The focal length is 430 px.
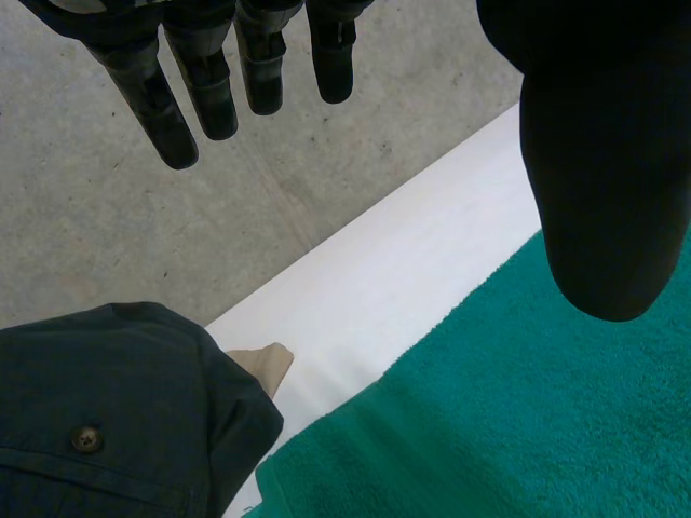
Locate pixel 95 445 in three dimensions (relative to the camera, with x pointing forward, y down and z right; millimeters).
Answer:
(236, 103, -141)

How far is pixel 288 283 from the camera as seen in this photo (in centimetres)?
62.3

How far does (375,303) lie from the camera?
0.428 metres

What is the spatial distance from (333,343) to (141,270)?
35.3 centimetres

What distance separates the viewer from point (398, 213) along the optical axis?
0.639 metres

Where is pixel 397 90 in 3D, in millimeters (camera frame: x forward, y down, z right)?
(749, -306, 91)

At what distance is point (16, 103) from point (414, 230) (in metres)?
0.518

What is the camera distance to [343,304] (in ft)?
1.515

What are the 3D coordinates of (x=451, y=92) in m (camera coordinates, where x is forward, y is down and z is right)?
(0.799, -0.323, 0.199)

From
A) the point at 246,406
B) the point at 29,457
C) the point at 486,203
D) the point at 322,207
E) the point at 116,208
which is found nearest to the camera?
the point at 29,457

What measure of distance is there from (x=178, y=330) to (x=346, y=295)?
18.6 centimetres

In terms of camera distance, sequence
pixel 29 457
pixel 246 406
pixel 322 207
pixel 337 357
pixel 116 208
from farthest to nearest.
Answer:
pixel 322 207, pixel 116 208, pixel 337 357, pixel 246 406, pixel 29 457

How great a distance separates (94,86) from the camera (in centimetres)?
55.2

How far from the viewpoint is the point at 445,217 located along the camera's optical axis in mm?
527

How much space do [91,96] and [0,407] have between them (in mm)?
464

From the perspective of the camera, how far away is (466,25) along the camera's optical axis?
79.6cm

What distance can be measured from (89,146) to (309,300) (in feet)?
1.180

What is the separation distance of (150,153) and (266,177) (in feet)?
0.549

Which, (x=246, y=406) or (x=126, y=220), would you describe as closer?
(x=246, y=406)

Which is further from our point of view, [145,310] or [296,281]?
[296,281]

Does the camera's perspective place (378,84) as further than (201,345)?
Yes

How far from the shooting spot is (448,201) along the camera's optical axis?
1.880 feet

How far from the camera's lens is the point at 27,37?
51.6 centimetres
